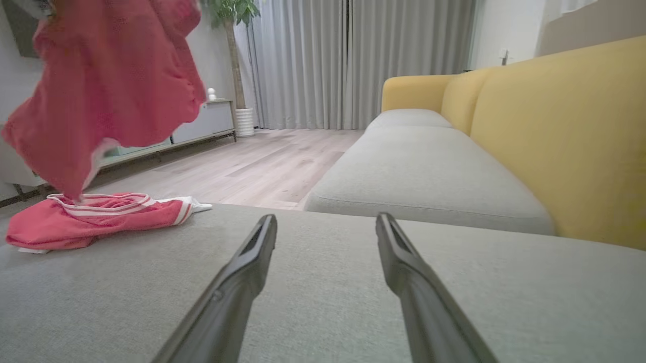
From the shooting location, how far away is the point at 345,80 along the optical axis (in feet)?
11.137

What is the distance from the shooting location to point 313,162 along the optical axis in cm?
211.2

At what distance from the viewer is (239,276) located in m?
0.075

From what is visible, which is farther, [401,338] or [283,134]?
[283,134]

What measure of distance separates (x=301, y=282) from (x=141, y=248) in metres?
0.246

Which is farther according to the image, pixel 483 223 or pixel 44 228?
pixel 483 223

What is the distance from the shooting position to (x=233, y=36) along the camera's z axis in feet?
9.697

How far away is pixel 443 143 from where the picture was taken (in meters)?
0.948

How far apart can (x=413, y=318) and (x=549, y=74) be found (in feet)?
3.001

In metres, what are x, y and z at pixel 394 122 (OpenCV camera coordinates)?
(0.466, -0.519, 1.620)

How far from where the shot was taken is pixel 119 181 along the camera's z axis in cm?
181.7

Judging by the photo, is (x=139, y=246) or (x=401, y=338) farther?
(x=139, y=246)

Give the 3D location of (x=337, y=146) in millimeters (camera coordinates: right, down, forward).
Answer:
(150, -570, 2588)

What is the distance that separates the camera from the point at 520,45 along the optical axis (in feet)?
4.970

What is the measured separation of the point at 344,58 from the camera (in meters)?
3.296

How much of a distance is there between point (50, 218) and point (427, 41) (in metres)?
3.660

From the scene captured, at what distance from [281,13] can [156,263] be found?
156.66 inches
